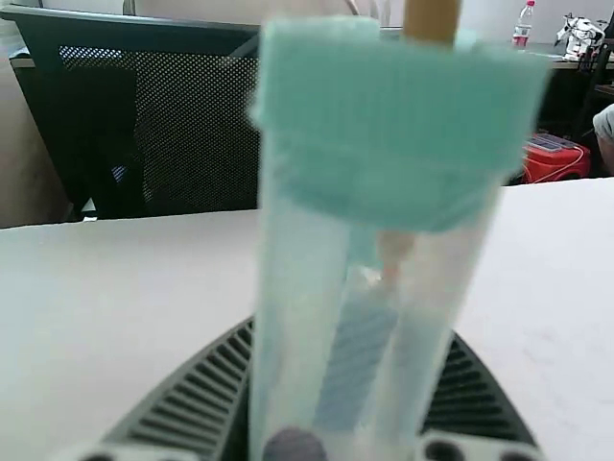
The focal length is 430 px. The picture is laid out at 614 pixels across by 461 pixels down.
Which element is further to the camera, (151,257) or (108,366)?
(151,257)

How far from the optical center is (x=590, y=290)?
0.329 metres

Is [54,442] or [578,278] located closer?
[54,442]

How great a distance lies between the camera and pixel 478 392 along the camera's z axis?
116mm

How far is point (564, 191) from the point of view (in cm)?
46.7

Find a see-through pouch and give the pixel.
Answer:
[384,250]

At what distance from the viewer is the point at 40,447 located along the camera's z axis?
0.791 feet

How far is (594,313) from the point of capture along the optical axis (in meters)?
0.308

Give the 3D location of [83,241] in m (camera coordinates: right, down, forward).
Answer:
(-0.222, 0.008, 0.431)

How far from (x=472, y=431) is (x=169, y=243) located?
361 millimetres

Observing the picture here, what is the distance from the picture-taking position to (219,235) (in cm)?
42.6

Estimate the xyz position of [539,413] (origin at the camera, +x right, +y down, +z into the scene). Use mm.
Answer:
(130, 101, 244)

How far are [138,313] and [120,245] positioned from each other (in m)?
0.112

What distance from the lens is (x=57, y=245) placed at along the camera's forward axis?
0.427 m

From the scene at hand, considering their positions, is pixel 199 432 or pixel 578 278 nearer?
pixel 199 432

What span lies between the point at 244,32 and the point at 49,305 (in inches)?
13.11

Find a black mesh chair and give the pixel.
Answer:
(174, 134)

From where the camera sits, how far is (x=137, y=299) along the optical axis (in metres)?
0.349

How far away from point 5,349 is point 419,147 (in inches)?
13.36
